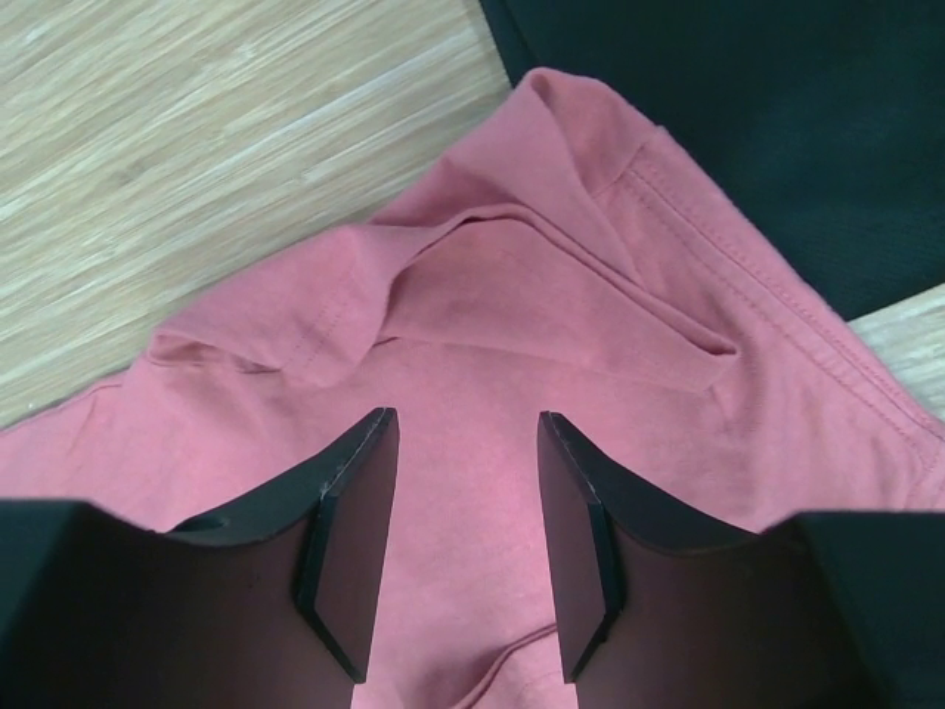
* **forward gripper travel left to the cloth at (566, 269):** 5.6 centimetres
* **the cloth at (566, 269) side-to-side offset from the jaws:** 3.1 centimetres right
